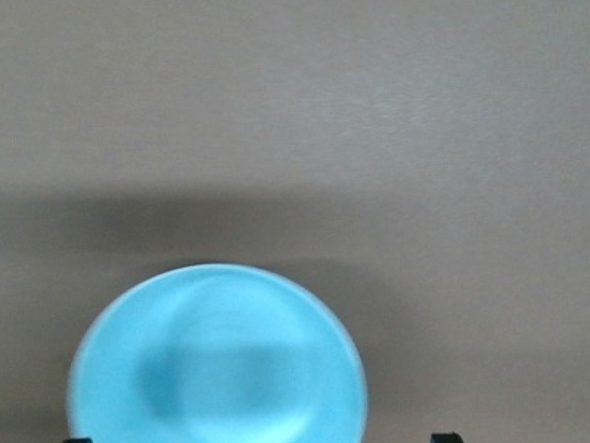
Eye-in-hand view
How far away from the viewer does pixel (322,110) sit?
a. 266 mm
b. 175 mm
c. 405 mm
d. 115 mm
a
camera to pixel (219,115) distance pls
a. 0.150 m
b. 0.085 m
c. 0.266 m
c
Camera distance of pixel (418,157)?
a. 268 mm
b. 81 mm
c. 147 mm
a
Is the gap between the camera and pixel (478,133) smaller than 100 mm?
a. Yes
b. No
b
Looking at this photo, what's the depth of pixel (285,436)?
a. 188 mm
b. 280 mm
b
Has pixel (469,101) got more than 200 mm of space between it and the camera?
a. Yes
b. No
a
